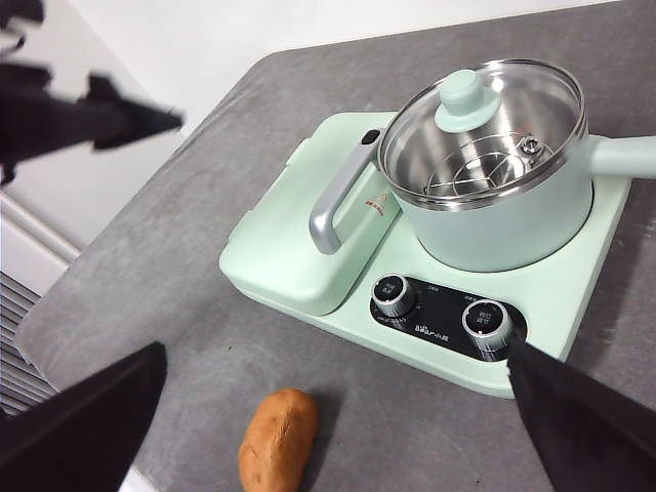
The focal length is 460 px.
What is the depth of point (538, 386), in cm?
10.4
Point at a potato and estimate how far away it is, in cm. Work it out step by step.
Pixel: (280, 441)
Edges: (245, 433), (310, 451)
Size in the image = √((310 − 245)² + (451 − 433)²) = 67 px
Real size ≈ 5.9 cm
Distance from the camera = focal length × real size ÷ size in the image = 460 × 5.9 ÷ 67 = 40.5 cm
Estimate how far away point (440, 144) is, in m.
0.40
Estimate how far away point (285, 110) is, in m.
0.87
